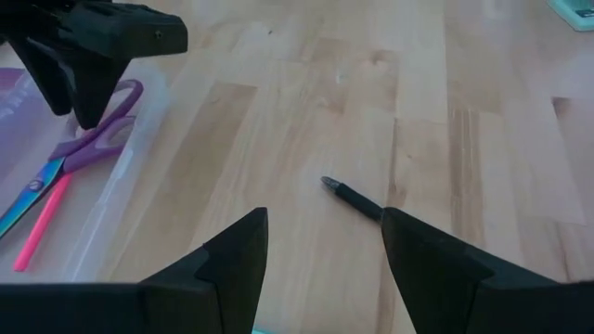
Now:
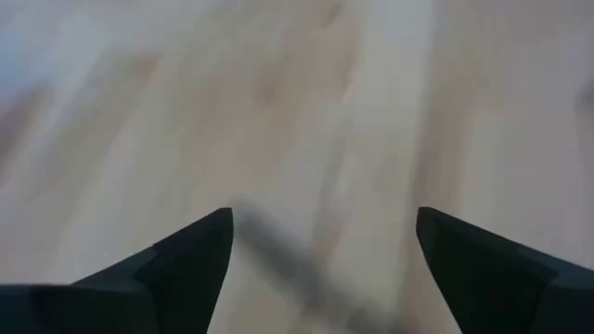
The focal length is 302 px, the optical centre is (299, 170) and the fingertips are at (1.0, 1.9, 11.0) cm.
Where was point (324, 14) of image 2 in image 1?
[374, 57]
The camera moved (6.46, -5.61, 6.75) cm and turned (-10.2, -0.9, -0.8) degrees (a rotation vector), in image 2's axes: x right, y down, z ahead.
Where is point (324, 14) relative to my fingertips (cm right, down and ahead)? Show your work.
Match in image 1: (374, 57)
Lens distortion: small
With the camera's turn undone = (374, 57) rotated by (10.2, 0.9, 0.8) degrees = (388, -9)
Shift in x = 388 - 324 = 64 px
Pixels from centre = 388 - 299 = 89 px
Depth = (focal length * move right - pixels from centre * move ahead) / shift = (302 * 6.46 - 89 * 6.75) / 64 = (1950.92 - 600.75) / 64 = 1350.17 / 64 = 21.1 cm
Right of the camera = (x - centre x) * depth / focal length = (324 - 299) * 21.1 / 302 = 1.7 cm
Down from the camera = (y - centre y) * depth / focal length = (14 - 170) * 21.1 / 302 = -10.9 cm
Offset = (right, down, depth) - fingertips = (1.7, -10.9, 21.1) - (1.0, 1.9, 11.0) = (0.7, -12.8, 10.1) cm
Is that point where the fingertips would close? no
